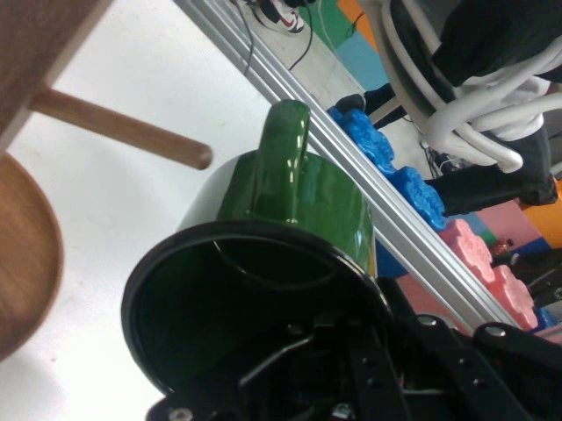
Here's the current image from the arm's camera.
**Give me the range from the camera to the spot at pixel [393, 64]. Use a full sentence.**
The spot at pixel [393, 64] appears at a camera distance of 136 centimeters.

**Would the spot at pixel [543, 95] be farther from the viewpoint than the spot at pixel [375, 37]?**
No.

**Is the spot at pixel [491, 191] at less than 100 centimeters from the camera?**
No.

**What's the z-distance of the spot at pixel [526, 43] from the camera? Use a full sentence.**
Relative to the camera, the spot at pixel [526, 43] sits at a depth of 99 centimeters.

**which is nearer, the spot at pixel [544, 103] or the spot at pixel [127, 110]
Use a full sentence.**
The spot at pixel [544, 103] and the spot at pixel [127, 110] differ in depth, and the closer of them is the spot at pixel [127, 110].

